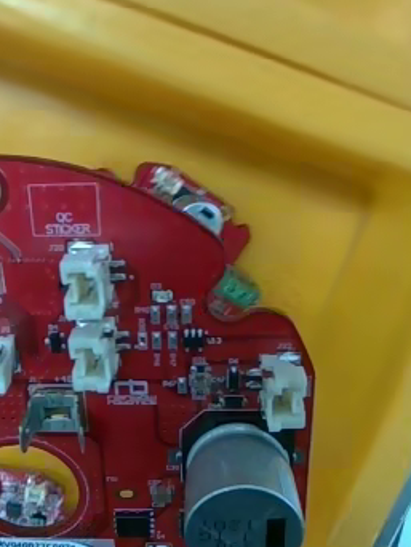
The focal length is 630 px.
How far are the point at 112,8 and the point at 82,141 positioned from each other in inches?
2.88

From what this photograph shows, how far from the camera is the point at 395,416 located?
0.200 meters

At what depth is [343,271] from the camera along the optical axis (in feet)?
0.831

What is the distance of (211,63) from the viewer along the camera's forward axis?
0.166m

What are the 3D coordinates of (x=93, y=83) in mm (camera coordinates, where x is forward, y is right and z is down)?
(206, -37, -62)

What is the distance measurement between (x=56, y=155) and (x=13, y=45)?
0.053 m

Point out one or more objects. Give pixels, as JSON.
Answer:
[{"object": "round red circuit board", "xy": [109, 285]}]

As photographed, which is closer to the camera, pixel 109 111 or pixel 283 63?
pixel 283 63

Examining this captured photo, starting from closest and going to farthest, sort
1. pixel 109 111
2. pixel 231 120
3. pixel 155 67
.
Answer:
pixel 155 67
pixel 231 120
pixel 109 111

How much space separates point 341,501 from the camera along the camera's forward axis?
20.8 centimetres

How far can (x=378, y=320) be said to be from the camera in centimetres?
22.1

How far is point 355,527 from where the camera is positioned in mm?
208

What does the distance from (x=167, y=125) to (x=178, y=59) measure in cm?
6.5

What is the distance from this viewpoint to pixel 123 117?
0.742ft

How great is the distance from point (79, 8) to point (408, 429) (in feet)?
0.513

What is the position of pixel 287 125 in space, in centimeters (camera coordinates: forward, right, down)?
(17.4, 2.2, -4.0)

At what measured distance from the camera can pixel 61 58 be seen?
177 millimetres
